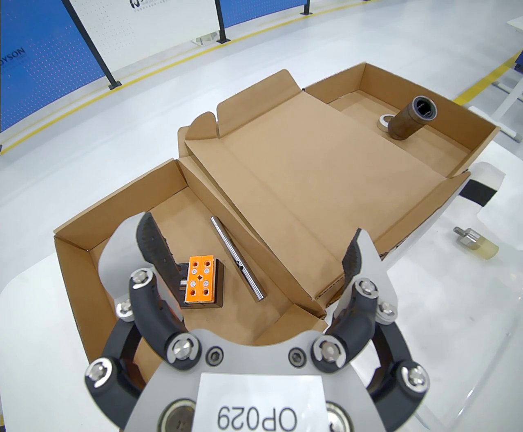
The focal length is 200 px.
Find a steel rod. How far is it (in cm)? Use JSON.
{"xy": [238, 257], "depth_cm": 28.7}
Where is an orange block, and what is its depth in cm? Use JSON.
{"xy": [200, 279], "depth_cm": 23.7}
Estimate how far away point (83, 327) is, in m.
0.214
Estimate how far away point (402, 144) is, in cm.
39.0
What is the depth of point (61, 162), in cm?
154.5
